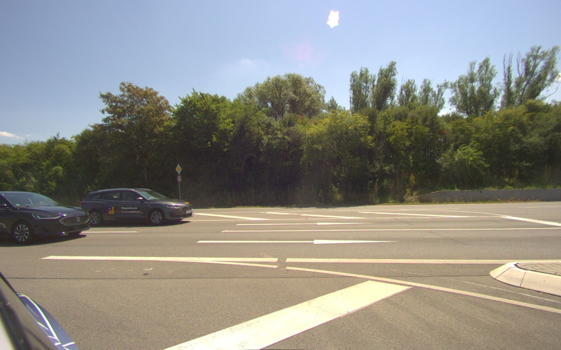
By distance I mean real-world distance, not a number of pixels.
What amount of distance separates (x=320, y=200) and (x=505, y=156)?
1503 centimetres

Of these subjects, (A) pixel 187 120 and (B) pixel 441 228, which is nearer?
(B) pixel 441 228

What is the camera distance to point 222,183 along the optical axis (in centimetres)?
2497

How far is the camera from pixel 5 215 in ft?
27.2

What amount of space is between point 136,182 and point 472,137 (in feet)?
95.9

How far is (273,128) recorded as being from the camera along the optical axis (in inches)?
978

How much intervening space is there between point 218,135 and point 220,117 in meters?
1.78

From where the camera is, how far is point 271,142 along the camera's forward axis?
23.6 m

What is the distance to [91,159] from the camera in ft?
90.3

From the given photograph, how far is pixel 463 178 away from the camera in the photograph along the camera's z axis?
74.3 ft

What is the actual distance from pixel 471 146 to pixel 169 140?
23.9 metres

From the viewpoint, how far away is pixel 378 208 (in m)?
17.6

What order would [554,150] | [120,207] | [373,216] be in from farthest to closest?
[554,150] → [373,216] → [120,207]

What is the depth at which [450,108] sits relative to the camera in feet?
117

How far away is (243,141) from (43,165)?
21.6 meters

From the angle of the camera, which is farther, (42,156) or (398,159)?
(42,156)

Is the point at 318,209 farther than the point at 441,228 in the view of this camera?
Yes

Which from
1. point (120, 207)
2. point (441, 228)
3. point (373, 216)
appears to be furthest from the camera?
point (373, 216)

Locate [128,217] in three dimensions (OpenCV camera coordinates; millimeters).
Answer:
(-5819, 1661, 11482)

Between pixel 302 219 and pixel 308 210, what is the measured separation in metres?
5.71

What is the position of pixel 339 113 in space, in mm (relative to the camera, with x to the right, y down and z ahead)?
(4777, -4407, 21818)

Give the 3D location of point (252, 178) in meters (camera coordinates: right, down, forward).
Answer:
(-2.00, 0.36, 24.75)

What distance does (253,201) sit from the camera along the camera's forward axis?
76.0 feet
